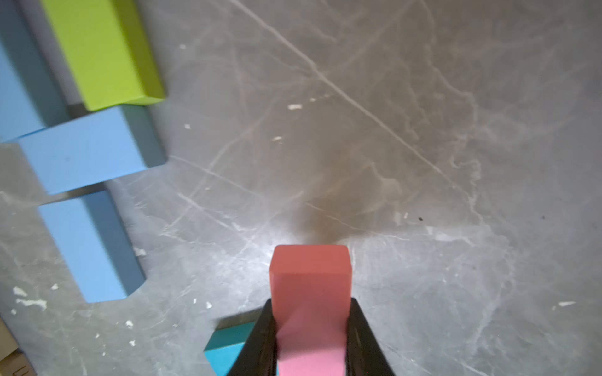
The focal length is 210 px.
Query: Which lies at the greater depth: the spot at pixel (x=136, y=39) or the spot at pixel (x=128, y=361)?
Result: the spot at pixel (x=128, y=361)
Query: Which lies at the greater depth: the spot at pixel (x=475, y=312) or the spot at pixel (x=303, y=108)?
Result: the spot at pixel (x=475, y=312)
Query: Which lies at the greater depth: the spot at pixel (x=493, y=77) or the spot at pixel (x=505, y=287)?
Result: the spot at pixel (x=505, y=287)
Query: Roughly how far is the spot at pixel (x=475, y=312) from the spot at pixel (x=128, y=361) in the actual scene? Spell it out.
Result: twenty-five centimetres
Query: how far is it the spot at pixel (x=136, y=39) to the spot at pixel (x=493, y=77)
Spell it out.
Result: sixteen centimetres
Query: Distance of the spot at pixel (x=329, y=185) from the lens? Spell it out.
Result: eleven centimetres
